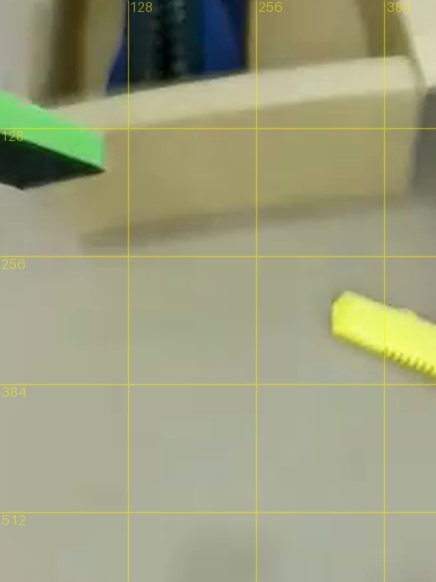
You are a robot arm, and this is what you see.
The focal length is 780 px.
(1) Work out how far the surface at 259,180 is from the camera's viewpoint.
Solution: 395 millimetres
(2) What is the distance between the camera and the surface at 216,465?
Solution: 356 millimetres
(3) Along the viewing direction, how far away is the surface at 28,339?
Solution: 398 millimetres
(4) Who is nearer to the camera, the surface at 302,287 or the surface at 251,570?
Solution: The surface at 251,570
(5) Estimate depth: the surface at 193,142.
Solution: 361 millimetres
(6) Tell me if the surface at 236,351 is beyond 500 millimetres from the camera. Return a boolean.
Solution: False
